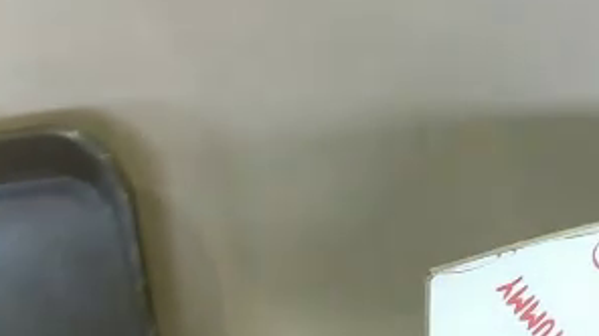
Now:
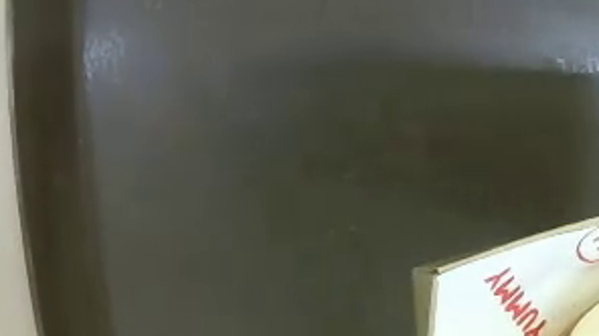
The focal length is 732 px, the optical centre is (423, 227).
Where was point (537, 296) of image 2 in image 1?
moved
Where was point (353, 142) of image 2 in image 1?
out of view
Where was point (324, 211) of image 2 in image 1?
out of view
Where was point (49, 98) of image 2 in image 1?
out of view
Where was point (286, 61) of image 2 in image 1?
out of view
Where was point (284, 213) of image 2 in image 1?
out of view
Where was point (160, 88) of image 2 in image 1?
out of view
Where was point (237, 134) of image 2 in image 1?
out of view
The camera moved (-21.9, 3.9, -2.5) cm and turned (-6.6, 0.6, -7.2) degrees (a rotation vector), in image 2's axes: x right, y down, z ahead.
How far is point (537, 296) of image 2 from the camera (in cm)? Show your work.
In image 1: it moved, so can't triangulate
Depth by eye ≈ 15.1 cm
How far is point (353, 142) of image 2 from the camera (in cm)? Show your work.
In image 1: out of view, so can't triangulate
Depth by eye ≈ 29.0 cm
